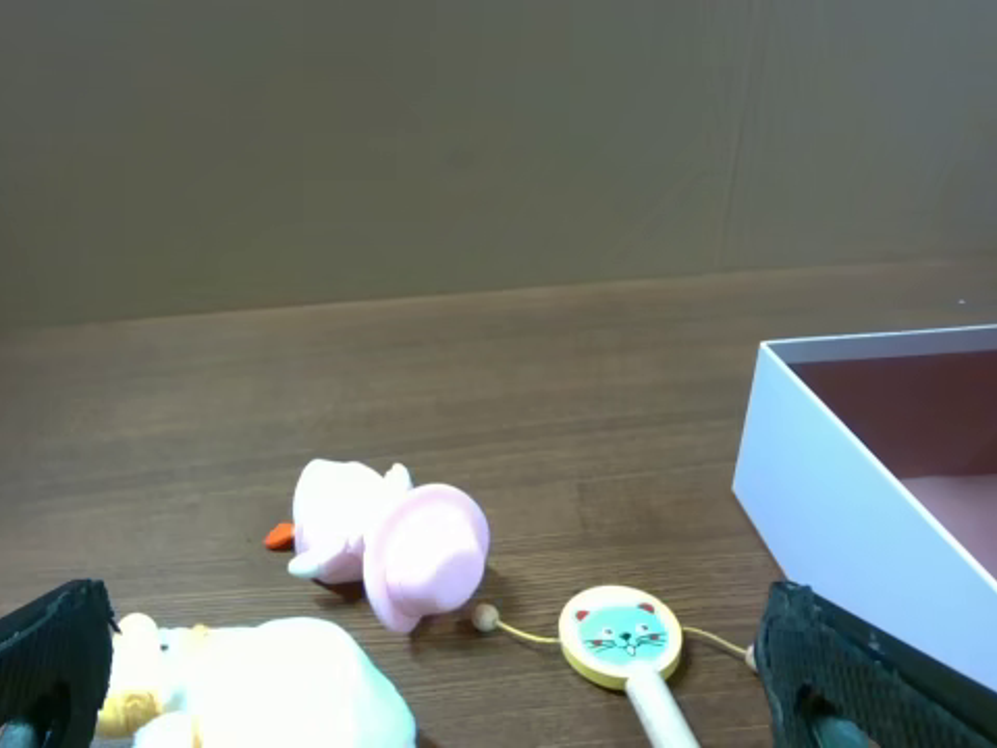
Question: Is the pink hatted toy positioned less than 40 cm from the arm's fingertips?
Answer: Yes.

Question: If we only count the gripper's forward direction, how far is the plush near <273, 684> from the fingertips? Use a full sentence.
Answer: Along the tool axis, the plush near <273, 684> sits beyond the tool tip by 7.6 cm.

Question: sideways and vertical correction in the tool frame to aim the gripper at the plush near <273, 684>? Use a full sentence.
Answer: To line the gripper up with the plush near <273, 684> in its own frame, it should move 5.1 cm left and 10.7 cm down.

